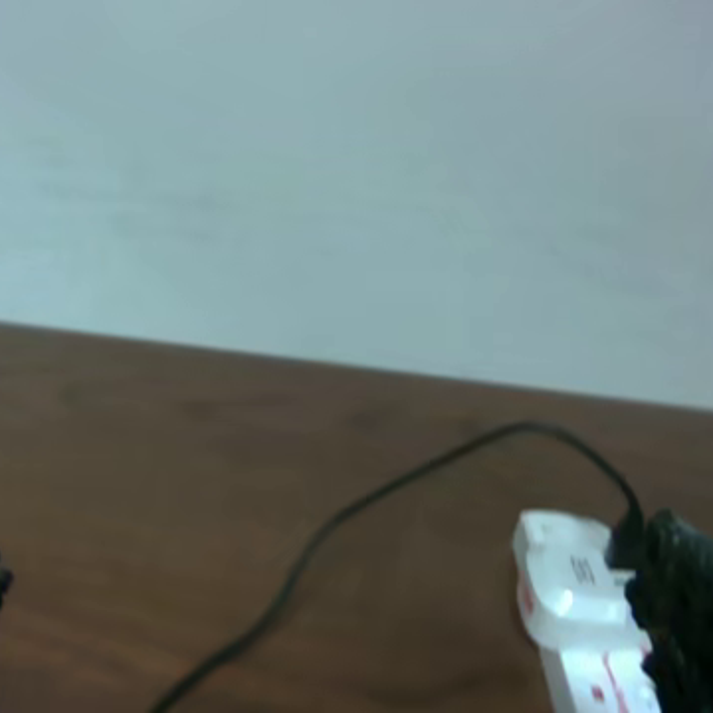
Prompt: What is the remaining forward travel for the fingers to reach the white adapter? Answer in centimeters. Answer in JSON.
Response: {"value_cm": 15.7}

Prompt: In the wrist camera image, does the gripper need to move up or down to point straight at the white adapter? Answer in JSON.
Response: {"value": "down"}

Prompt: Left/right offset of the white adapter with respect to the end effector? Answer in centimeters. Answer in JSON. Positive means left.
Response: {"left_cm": -14.1}

